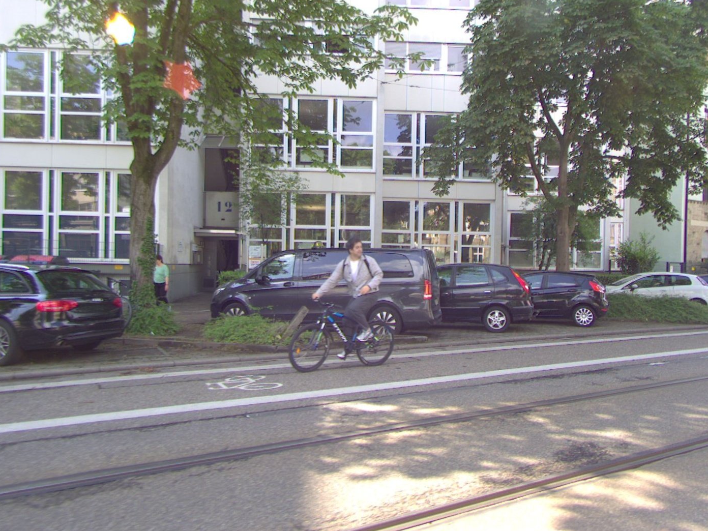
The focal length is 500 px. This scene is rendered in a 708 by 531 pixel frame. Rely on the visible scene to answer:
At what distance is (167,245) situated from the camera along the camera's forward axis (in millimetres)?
16486

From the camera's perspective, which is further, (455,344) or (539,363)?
(455,344)

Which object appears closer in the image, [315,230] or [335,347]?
[335,347]

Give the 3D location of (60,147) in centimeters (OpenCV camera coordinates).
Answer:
(-948, -365, 1591)

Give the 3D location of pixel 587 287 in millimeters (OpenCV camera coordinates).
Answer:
(6256, 557, 13581)

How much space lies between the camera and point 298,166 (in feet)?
66.3

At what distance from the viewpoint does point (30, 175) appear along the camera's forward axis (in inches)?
704

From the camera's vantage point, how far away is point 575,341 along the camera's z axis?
404 inches

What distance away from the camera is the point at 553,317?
14.5m

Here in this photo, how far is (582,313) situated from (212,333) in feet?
31.9

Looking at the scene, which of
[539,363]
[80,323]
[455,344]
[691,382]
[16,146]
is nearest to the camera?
[691,382]

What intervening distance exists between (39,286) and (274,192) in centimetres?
1140

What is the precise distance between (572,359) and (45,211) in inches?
629

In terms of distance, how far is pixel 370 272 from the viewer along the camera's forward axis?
24.3 ft

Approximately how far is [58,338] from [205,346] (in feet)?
7.40

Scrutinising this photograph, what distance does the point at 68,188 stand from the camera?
2028cm

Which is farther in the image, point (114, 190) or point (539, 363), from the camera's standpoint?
point (114, 190)

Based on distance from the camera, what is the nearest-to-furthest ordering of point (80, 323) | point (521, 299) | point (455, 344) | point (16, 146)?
point (80, 323)
point (455, 344)
point (521, 299)
point (16, 146)

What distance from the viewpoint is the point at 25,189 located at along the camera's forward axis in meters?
17.6

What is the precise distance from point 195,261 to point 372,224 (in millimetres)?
7342

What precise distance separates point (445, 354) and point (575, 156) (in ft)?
40.2

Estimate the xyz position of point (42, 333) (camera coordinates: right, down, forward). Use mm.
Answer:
(-4291, 895, 6791)

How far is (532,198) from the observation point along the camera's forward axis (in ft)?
86.4
